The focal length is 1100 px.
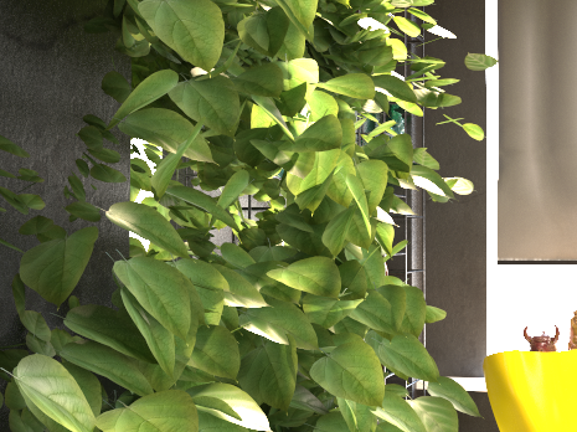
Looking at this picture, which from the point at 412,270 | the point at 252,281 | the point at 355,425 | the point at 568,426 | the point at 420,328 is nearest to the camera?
the point at 252,281

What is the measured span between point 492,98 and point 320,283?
6553 mm

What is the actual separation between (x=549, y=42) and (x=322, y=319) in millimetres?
6210

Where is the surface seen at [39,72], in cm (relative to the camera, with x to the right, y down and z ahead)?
(-29, -16, 128)

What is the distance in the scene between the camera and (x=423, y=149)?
1.53m

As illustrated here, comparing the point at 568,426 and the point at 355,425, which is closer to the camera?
the point at 355,425

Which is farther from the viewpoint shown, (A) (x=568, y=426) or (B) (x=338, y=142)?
(A) (x=568, y=426)

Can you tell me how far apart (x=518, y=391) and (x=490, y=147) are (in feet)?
7.13

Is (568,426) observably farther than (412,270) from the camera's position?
No

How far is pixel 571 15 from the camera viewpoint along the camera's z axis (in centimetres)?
695

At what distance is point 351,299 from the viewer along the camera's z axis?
1106 millimetres

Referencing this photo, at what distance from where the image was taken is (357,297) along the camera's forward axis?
1.11 metres

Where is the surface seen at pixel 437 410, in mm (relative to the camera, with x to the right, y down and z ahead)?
(164, 214, 1206)

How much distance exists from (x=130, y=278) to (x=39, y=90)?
50 cm

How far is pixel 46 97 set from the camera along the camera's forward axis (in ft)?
4.26

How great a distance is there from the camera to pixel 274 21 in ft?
3.95

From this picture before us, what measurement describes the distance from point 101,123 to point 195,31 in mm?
384

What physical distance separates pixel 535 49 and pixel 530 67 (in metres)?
0.13

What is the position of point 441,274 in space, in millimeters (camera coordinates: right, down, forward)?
(1013, 391, 7231)

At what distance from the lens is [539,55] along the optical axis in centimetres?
706

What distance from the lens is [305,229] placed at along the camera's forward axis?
1.24 m

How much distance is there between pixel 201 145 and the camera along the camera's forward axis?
2.95 feet

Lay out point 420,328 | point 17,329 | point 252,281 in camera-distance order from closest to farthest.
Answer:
point 252,281 → point 17,329 → point 420,328
